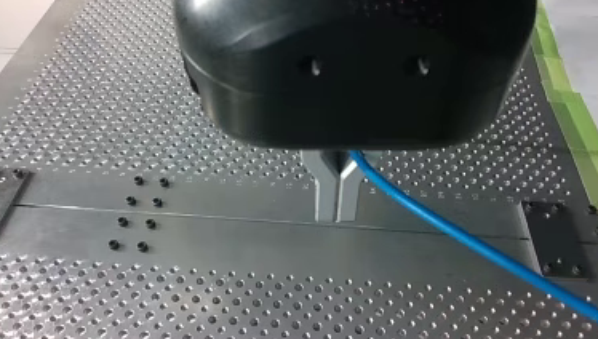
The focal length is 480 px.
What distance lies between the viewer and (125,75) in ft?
2.33

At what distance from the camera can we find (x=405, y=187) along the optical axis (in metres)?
0.58

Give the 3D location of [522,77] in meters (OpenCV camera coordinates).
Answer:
(0.331, -0.136, 0.726)

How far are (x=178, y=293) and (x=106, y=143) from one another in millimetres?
243

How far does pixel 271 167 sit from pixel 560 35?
0.56m

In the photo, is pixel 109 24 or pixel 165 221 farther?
pixel 109 24

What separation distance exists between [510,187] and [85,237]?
0.49 meters

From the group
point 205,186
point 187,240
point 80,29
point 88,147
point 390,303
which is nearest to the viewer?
point 390,303

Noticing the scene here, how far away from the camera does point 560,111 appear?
26.64 inches

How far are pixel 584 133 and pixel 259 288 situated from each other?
47.8 cm

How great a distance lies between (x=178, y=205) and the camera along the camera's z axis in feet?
1.81

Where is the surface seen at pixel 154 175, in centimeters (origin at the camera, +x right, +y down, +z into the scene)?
(-17.3, 0.7, 58.4)

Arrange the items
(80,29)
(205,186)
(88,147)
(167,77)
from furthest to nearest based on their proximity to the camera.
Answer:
(80,29) → (167,77) → (88,147) → (205,186)

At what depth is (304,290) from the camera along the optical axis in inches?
19.04

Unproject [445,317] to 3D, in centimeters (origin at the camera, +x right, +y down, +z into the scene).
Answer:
(14.2, 14.4, 46.8)

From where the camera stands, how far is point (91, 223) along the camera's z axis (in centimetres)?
53.5

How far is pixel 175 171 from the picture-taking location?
588 mm

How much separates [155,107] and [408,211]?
36.4 cm

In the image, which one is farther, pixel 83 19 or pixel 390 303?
pixel 83 19

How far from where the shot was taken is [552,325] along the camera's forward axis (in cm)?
46.4

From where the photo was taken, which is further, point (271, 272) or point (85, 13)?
point (85, 13)

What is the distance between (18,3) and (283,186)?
24.04 inches

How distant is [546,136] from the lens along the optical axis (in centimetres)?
64.1
